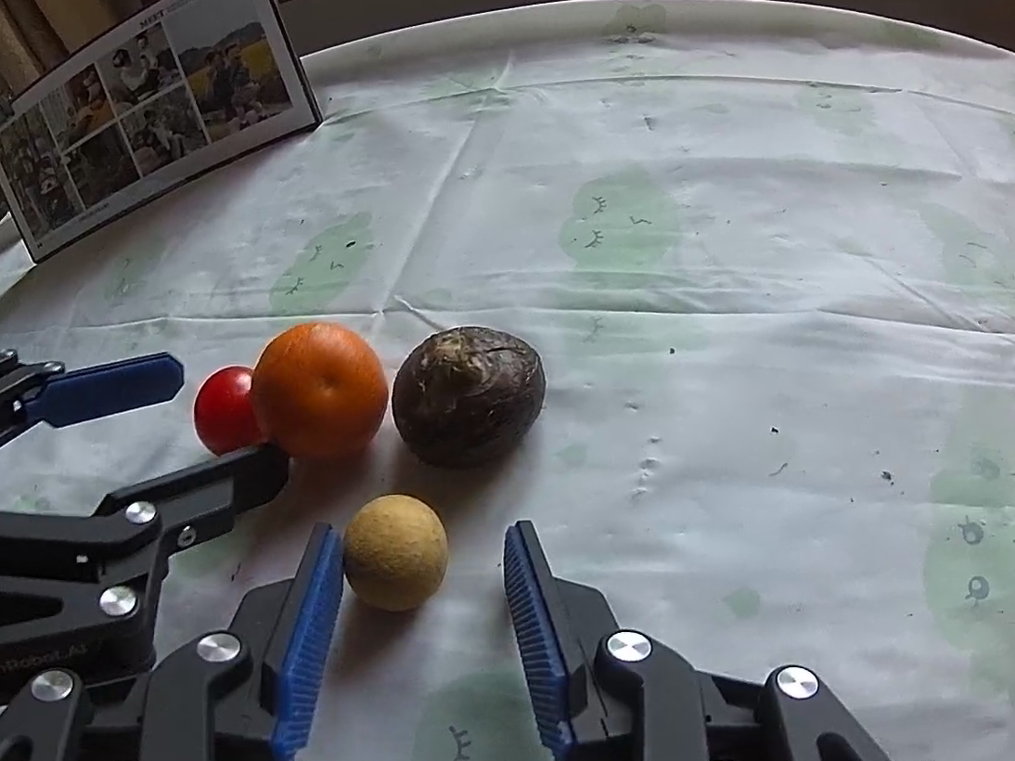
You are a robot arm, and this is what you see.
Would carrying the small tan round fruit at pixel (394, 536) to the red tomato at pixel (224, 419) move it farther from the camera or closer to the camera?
farther
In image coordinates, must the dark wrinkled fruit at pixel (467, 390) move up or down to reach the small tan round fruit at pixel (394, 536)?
down
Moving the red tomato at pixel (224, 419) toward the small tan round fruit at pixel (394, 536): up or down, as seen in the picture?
down
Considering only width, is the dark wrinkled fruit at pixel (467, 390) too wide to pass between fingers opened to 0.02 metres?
Yes
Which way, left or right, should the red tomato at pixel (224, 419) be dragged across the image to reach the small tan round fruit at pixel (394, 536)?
right
